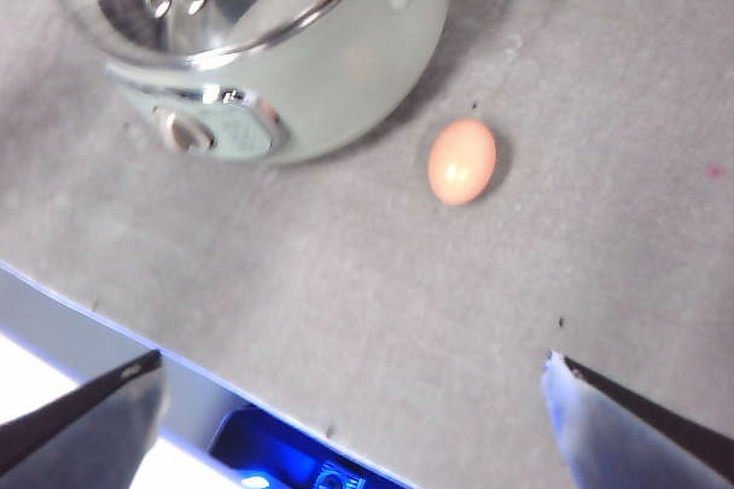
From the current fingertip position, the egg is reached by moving 68 mm right, 6 mm up and 230 mm forward.
